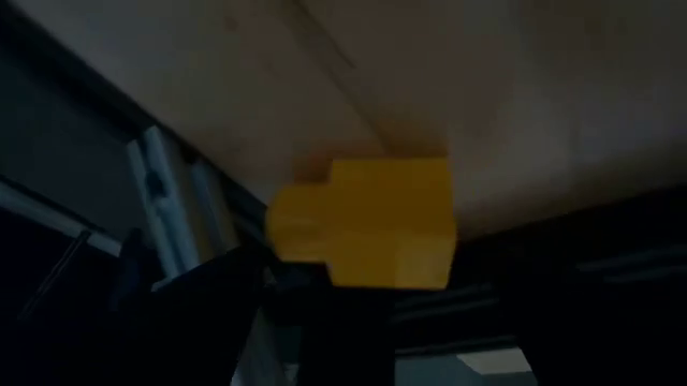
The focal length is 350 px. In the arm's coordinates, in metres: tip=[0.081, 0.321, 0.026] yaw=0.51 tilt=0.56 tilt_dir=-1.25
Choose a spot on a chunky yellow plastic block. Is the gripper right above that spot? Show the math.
Chunky yellow plastic block: at (369, 219)
Spot straight below the gripper: (380, 253)
Gap right in the image ≈ -0.005 m
Gap up in the image ≈ 0.013 m
Image right, in the arm's axes = (cos(yaw), sin(yaw)) = (cos(0.51), sin(0.51)) = (0.873, 0.488)
Image up, in the arm's axes = (-sin(yaw), cos(yaw)) = (-0.488, 0.873)
Move = gap right × image right + gap up × image up = -0.005 × (0.873, 0.488) + 0.013 × (-0.488, 0.873) = (-0.011, 0.009) m
Goal = tip + move = (0.081, 0.321) + (-0.011, 0.009) = (0.070, 0.330) m
Length of the move = √((-0.011)² + 0.009²) = 0.014 m
Lined up (within 0.02 m)? 0.014 < 0.02, so yes
